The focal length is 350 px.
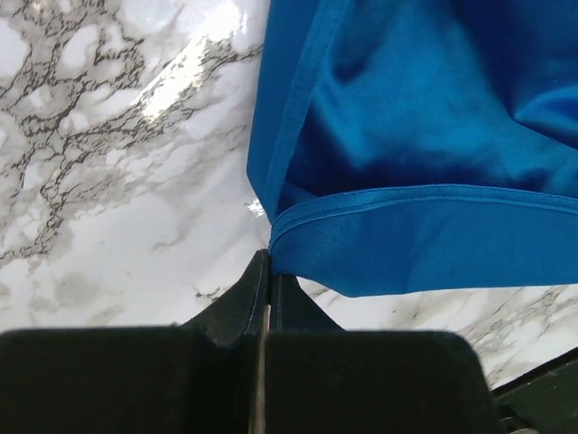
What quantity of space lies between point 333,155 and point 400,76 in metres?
0.044

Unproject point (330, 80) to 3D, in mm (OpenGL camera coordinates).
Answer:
(17, 61, -151)

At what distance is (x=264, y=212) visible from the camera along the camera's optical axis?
0.181 metres

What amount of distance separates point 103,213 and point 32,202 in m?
0.033

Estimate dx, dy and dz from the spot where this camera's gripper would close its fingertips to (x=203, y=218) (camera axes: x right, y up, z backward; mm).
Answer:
(-39, 20, -32)

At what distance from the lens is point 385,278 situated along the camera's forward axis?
18.1cm

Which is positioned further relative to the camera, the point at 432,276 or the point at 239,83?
the point at 432,276

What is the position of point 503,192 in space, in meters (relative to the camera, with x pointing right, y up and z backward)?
(0.103, 0.014, -0.171)

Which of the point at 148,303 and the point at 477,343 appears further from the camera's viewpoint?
the point at 477,343

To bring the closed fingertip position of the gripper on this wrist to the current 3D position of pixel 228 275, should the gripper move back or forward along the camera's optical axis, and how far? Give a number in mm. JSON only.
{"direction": "forward", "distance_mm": 51}

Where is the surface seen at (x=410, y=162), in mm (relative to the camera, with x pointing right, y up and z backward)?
(58, 29, -173)

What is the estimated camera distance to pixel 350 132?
163 mm

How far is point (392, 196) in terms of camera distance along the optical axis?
0.523 ft

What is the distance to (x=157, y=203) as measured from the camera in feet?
0.578

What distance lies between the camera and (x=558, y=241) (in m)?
0.188

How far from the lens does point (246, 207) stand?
17.9 cm

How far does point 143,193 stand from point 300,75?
9.6 cm

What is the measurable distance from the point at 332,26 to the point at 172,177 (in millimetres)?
97

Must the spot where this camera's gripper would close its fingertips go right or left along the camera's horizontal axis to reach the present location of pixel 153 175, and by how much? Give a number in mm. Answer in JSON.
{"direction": "left", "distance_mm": 59}

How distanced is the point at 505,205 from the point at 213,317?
0.157 metres

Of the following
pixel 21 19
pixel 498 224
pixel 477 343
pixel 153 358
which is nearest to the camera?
pixel 153 358

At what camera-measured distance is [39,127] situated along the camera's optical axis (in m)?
0.155

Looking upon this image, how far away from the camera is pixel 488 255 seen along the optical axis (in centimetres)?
18.6

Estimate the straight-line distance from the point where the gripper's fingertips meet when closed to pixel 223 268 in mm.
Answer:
59

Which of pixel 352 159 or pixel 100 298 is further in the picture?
pixel 100 298

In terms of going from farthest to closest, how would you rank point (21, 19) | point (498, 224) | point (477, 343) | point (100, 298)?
1. point (477, 343)
2. point (100, 298)
3. point (498, 224)
4. point (21, 19)

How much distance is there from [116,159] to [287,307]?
121 millimetres
